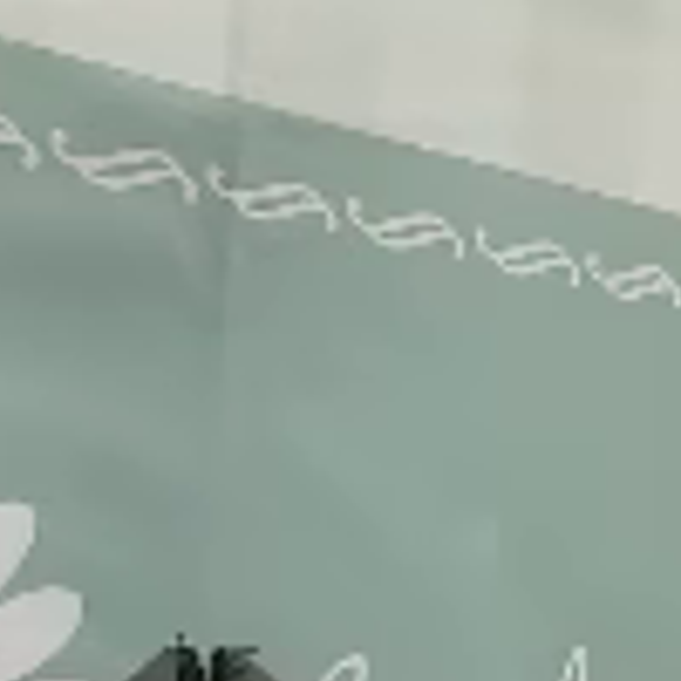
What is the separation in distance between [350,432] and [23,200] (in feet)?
0.28

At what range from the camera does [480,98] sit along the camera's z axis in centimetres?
36.9

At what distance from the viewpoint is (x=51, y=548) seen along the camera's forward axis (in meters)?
0.30

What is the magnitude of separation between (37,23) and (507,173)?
11.6 centimetres

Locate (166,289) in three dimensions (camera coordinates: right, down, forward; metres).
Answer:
(-0.034, -0.010, 0.318)

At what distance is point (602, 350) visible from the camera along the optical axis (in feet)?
1.26

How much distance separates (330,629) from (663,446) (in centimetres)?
10.5

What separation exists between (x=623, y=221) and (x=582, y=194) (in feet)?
0.05

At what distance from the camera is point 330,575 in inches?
13.20

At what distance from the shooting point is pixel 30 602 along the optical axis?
11.62 inches

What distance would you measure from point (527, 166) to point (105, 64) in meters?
0.11

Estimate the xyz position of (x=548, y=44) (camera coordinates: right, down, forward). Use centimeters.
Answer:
(4.7, -6.7, 38.2)

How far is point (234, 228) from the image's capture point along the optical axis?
1.077 ft

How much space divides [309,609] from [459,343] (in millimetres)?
69

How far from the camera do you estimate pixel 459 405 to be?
359mm

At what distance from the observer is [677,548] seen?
395 millimetres

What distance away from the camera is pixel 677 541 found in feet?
1.30

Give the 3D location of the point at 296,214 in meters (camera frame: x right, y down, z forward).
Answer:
(-0.009, -0.026, 0.337)
